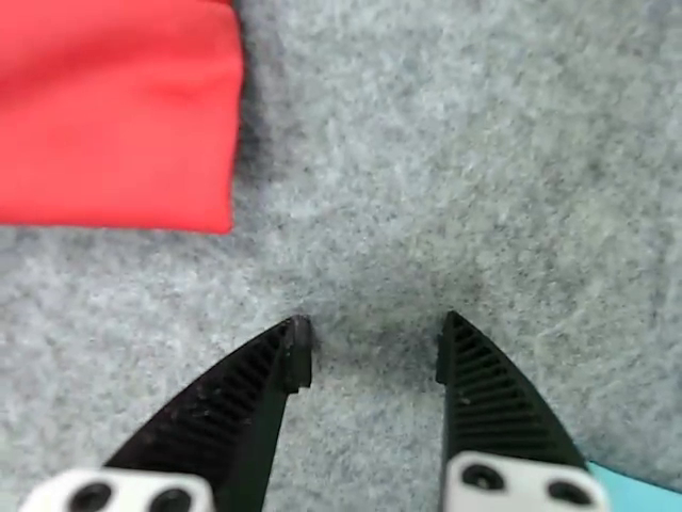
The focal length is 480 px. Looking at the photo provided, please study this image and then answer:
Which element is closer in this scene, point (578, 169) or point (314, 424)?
point (578, 169)

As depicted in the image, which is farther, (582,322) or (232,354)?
(582,322)

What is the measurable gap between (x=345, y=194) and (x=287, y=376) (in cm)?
5.0

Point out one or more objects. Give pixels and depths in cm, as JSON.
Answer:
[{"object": "red shirt", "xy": [116, 106], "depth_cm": 11.1}]

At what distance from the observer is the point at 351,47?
118mm

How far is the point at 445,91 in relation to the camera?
0.120m

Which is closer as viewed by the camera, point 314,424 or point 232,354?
point 232,354

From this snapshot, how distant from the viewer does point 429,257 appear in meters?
0.134

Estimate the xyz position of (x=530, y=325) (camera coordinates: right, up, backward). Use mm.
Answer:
(57, -21, -139)

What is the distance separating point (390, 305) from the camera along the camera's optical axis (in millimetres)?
140

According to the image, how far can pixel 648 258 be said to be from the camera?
0.419 feet

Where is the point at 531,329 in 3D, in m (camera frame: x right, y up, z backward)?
(0.058, -0.022, -0.140)

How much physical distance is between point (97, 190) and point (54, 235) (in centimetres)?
3.6

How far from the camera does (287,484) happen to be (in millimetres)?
161

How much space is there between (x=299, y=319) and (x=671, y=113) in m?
0.105

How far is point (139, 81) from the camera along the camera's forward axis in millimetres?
110

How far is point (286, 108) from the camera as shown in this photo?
0.404 ft

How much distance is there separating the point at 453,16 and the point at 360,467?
5.27 inches
